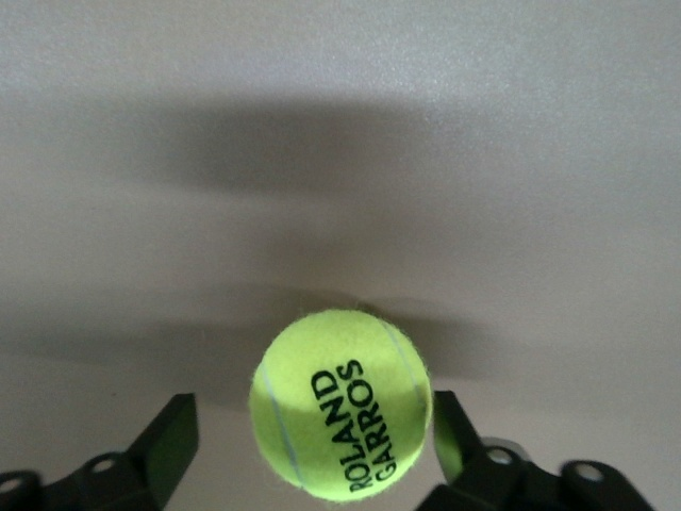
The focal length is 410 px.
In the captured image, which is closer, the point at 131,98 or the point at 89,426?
the point at 131,98

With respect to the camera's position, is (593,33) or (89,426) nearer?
(593,33)

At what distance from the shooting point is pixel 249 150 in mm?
160

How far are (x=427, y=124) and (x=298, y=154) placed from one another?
1.97 inches

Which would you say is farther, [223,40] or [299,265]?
[299,265]

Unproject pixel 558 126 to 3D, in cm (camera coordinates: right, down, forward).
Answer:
(8.0, -4.8, 15.1)

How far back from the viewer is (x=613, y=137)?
151 millimetres

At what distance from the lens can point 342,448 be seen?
0.417 ft

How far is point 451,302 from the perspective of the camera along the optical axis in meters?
0.18

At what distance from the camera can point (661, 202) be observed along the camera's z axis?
0.518ft

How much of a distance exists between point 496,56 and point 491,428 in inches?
6.39

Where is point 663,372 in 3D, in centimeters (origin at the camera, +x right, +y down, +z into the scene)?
(14.2, 5.1, 18.1)

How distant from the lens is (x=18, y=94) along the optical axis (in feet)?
0.52

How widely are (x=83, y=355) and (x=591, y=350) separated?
0.766ft

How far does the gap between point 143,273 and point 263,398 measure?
0.08 metres

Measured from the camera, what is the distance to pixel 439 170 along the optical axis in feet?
0.52

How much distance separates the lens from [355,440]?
0.13 meters
